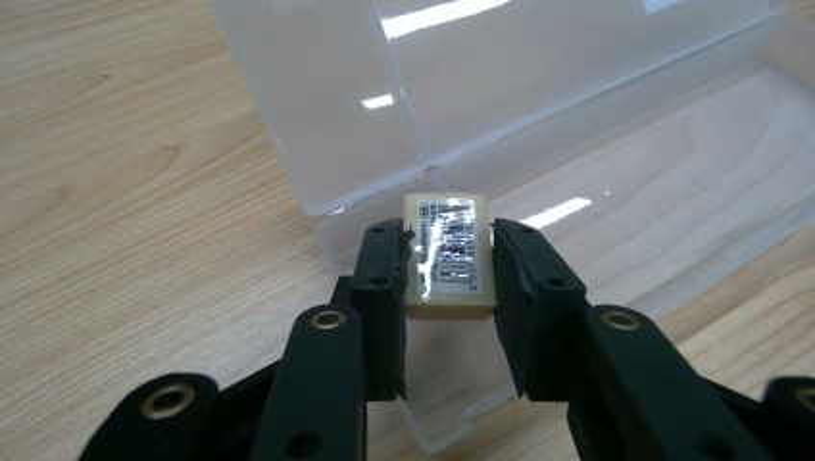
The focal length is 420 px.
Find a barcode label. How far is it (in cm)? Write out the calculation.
Position in the image: (448, 258)
Edges: (416, 248), (479, 245)
Span in the image = sqrt((479 - 416)^2 + (248 - 245)^2) = 63 px
Physical span ≈ 1.6 cm
Depth = focal length * physical span / span in the image = 420 * 1.6 / 63 = 10.7 cm
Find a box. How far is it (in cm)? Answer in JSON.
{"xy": [610, 112], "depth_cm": 16.7}
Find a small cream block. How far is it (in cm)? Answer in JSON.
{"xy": [450, 283], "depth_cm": 9.7}
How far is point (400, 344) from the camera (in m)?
0.081
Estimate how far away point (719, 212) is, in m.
0.147
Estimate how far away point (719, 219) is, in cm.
14.5
